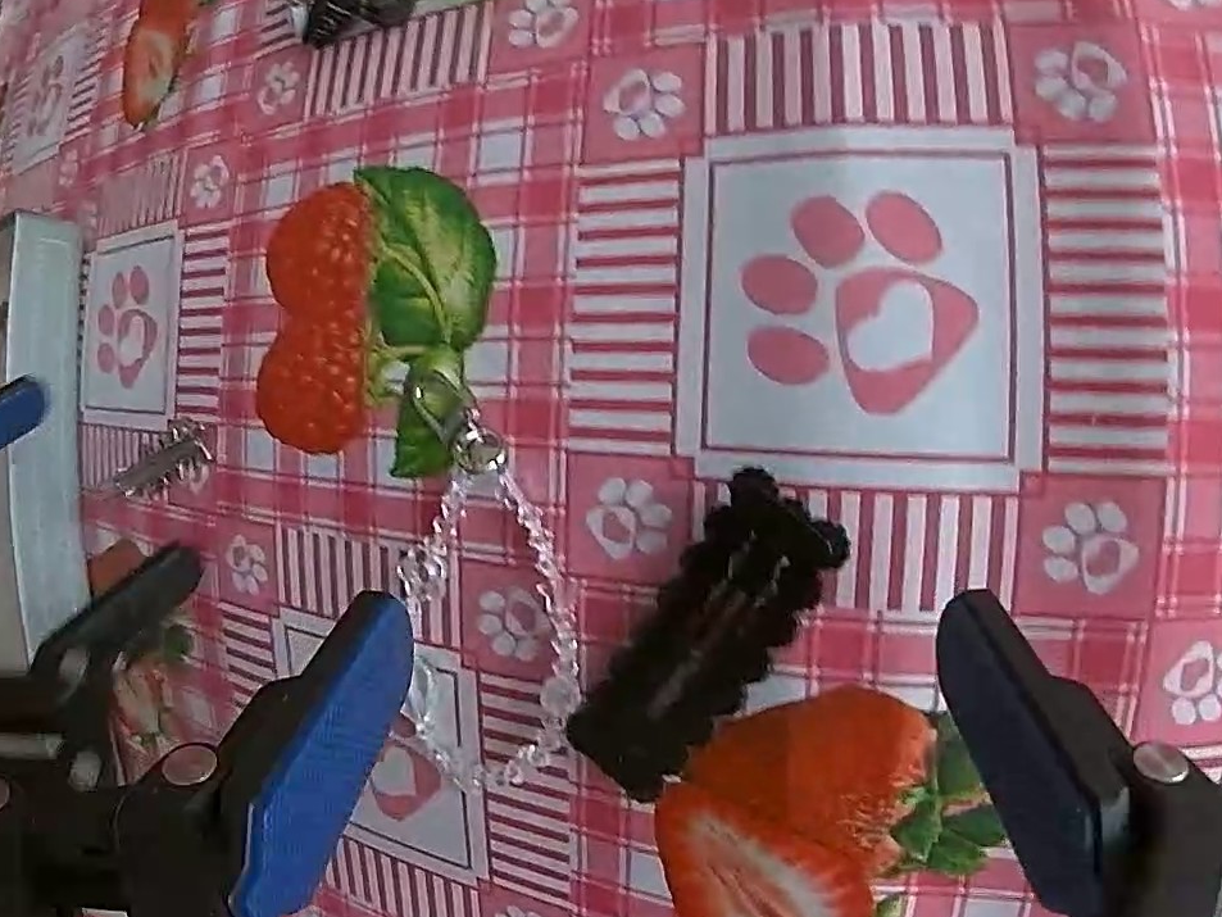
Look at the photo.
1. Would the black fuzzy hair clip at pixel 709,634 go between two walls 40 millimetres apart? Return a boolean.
True
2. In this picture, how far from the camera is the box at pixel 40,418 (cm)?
19.7 centimetres.
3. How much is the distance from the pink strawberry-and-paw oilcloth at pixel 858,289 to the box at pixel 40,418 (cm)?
24.9 centimetres.
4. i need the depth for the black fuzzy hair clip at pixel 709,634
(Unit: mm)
159 millimetres.
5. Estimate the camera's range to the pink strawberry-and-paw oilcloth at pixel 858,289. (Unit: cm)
15.6 centimetres.
